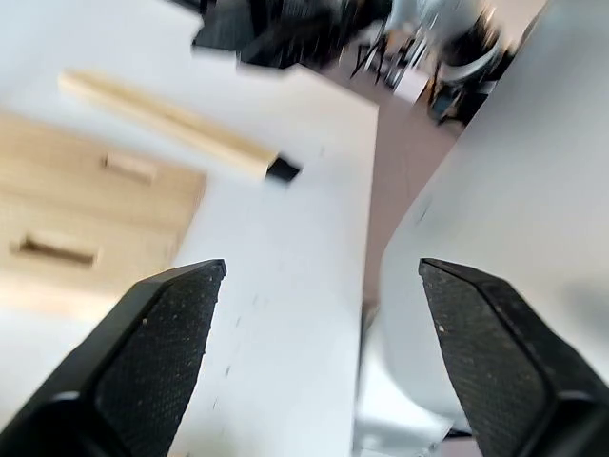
From where this photo was taken, how far away is the spot at (480, 40)? The spot at (480, 40) sits 0.286 m from the camera.
how far apart the spot at (480, 40) and the spot at (575, 42) The spot at (480, 40) and the spot at (575, 42) sit about 0.200 m from each other.
From where this photo was taken, how far away is the spot at (575, 42)? In this image, the depth of the spot at (575, 42) is roughly 0.127 m.
Compare the spot at (133, 268) with the spot at (115, 123): which one is closer to the camera? When the spot at (133, 268) and the spot at (115, 123) are compared by distance to the camera, the closer is the spot at (133, 268).
Is the spot at (206, 195) less than 0.3 m away from where the picture was taken? Write 1 for yes and 0 for no. 1
